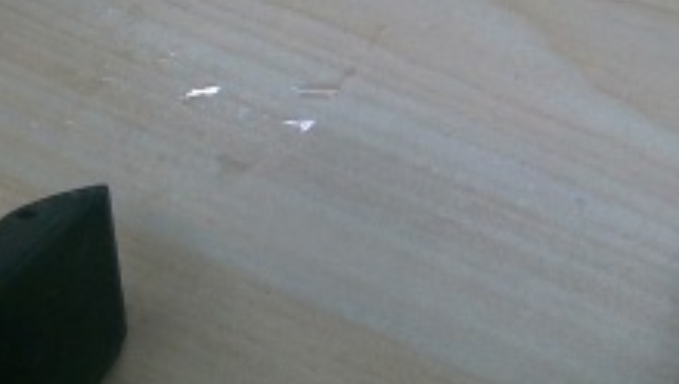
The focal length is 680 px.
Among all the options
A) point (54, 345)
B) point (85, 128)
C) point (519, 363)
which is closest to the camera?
point (54, 345)

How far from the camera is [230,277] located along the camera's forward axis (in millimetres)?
102

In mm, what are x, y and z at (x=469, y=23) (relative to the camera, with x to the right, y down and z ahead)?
(24, -30, 119)

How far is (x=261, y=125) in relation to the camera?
4.43 inches

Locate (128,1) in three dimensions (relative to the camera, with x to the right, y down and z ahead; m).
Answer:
(-0.039, -0.035, 0.125)

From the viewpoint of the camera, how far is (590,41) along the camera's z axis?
0.381 ft

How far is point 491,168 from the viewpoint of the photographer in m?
0.107

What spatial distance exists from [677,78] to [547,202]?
3.4cm

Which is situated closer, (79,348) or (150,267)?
(79,348)

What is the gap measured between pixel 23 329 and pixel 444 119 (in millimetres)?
70

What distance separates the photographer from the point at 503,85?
0.372 feet

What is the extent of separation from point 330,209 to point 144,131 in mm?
34

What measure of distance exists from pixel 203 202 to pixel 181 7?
0.132 ft

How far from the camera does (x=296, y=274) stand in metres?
0.101

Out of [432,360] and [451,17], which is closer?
[432,360]

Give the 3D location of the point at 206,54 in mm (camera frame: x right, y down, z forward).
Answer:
(-23, -24, 119)

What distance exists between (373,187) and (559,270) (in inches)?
1.22

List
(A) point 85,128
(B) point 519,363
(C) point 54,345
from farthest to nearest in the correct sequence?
(A) point 85,128
(B) point 519,363
(C) point 54,345

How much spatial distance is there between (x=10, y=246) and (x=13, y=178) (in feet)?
0.155

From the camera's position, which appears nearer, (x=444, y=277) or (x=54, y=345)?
(x=54, y=345)

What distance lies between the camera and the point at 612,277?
0.098 metres

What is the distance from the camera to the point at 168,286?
0.102 meters

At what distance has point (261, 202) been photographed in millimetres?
106
